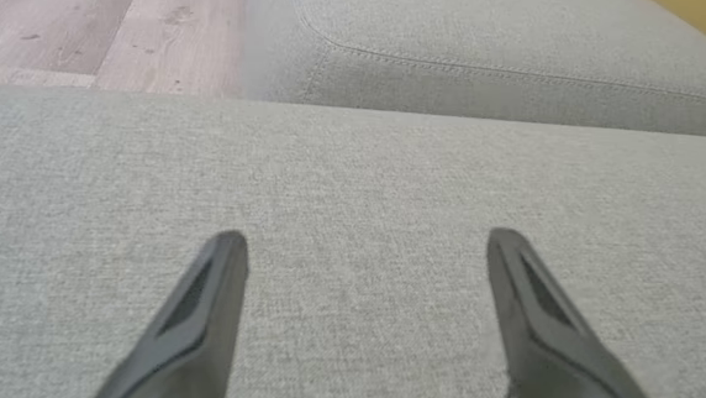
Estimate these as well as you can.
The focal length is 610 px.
**does the camera sit more than 16 inches from pixel 126,293
Return JSON.**
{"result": false}

**does the camera sit more than 30 inches from pixel 62,62
Return JSON.**
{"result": true}

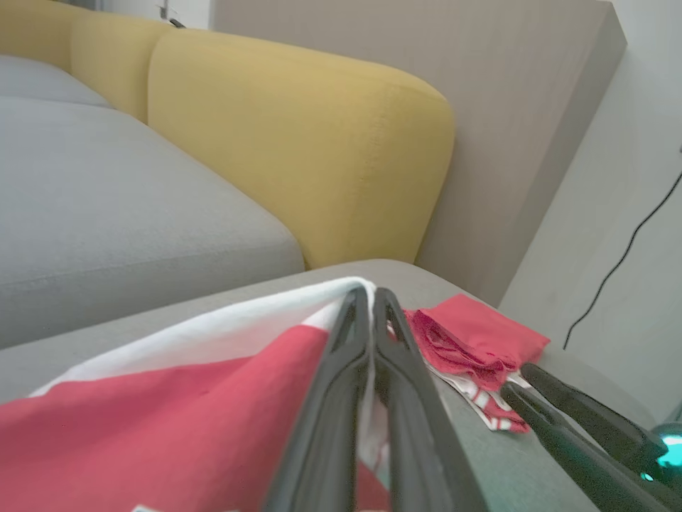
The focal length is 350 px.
**does the camera sit more than 20 inches from pixel 517,140
Return JSON.**
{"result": true}

**does the camera sit more than 20 inches from pixel 208,151
Return JSON.**
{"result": true}

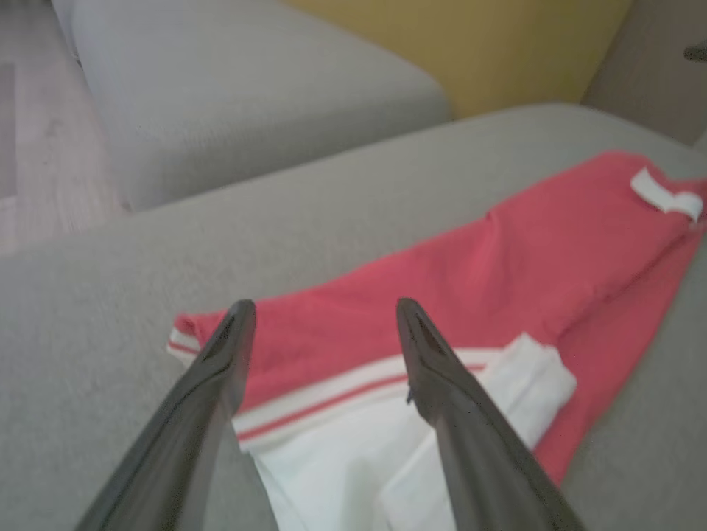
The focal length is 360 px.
**does the camera sit more than 8 inches from pixel 302,403
Return JSON.**
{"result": false}

**does the camera sit more than 7 inches from pixel 135,262
Return JSON.**
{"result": true}

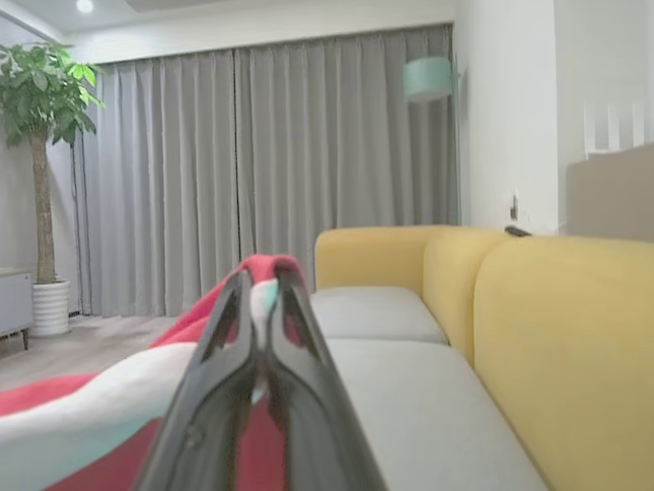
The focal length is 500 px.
**does the camera sit more than 71 inches from pixel 278,91
Return JSON.**
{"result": true}

**does the camera sit more than 200 inches from pixel 12,76
Return JSON.**
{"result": false}

